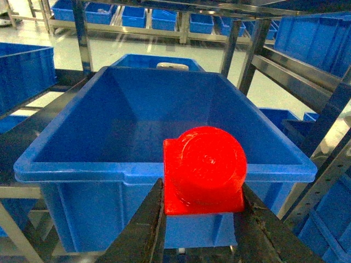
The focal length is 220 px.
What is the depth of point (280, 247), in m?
0.062
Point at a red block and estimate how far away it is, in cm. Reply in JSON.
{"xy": [203, 171], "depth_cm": 7.2}
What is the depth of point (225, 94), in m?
0.582
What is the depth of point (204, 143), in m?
0.077
